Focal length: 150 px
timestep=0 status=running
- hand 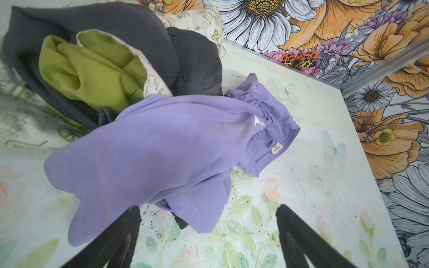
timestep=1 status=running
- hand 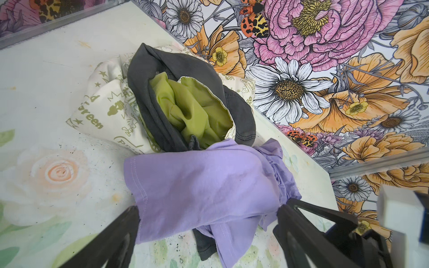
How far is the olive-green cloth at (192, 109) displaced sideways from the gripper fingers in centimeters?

Maybe 2.3 centimetres left.

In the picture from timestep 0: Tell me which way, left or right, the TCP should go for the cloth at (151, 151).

That's left.

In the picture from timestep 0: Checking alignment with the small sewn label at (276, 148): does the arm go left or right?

The small sewn label at (276, 148)? right.

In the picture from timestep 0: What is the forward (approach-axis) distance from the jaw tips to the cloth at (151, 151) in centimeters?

Looks like 7.2 centimetres.

